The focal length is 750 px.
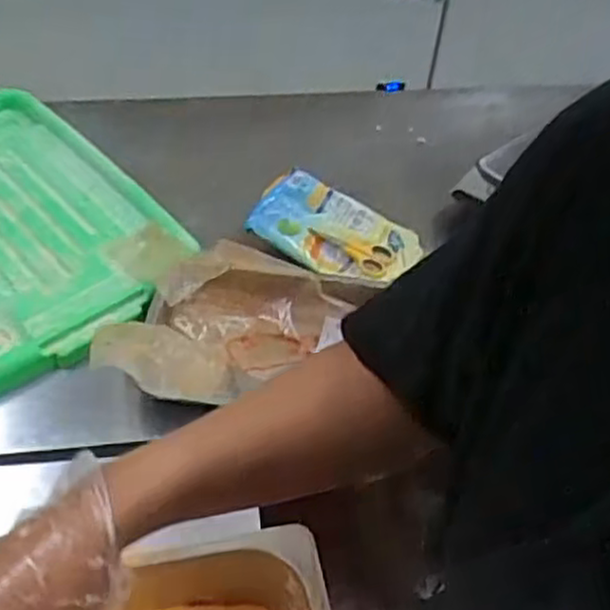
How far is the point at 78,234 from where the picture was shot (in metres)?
0.98

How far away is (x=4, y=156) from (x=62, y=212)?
14.7 centimetres

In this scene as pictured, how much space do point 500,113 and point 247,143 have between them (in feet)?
1.41

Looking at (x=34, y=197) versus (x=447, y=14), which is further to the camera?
(x=447, y=14)

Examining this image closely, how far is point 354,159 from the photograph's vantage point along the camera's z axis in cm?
121.8

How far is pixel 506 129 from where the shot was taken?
1.27 m

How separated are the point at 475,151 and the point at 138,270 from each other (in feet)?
2.02

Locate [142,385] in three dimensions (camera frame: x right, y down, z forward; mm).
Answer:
(-170, 84, 780)

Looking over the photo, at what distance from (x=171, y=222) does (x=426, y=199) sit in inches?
19.23

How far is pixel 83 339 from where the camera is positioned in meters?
0.85

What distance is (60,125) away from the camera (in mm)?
1117

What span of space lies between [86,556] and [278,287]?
57.9 centimetres

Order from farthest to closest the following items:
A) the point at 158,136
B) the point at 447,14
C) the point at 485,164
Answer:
the point at 447,14, the point at 158,136, the point at 485,164

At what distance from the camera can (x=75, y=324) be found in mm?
864

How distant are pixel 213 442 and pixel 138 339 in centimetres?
39.9

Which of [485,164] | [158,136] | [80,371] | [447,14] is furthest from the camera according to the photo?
[447,14]

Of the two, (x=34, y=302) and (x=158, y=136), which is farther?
(x=158, y=136)

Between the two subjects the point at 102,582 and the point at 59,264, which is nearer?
the point at 102,582

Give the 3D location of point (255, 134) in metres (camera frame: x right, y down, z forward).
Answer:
(-0.084, -0.291, 1.285)

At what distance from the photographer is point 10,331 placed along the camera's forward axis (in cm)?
85.7

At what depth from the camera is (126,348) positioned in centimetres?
77.9

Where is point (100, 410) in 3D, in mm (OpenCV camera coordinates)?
(-227, 117, 824)

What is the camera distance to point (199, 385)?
2.621 feet
